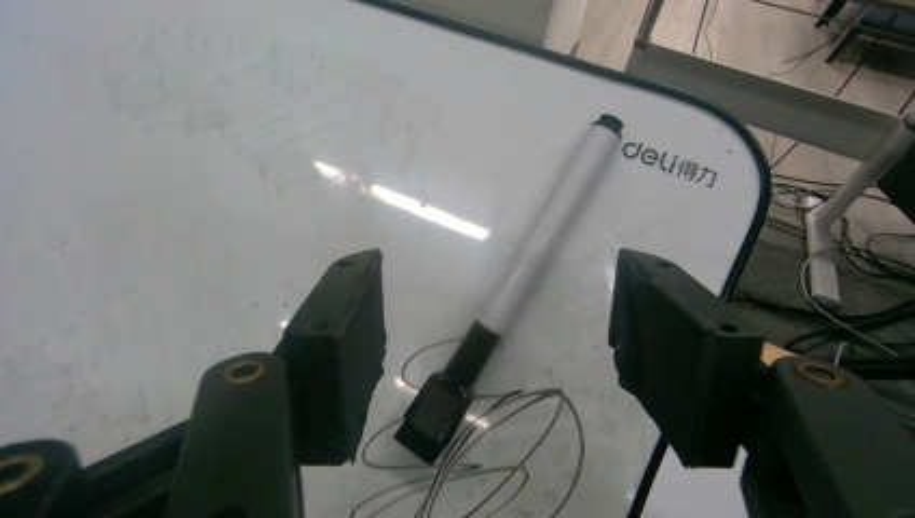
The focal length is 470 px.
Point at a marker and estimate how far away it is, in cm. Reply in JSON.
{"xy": [432, 415], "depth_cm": 14.5}
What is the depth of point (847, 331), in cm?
128.0
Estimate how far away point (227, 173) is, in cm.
17.8
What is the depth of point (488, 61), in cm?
16.3
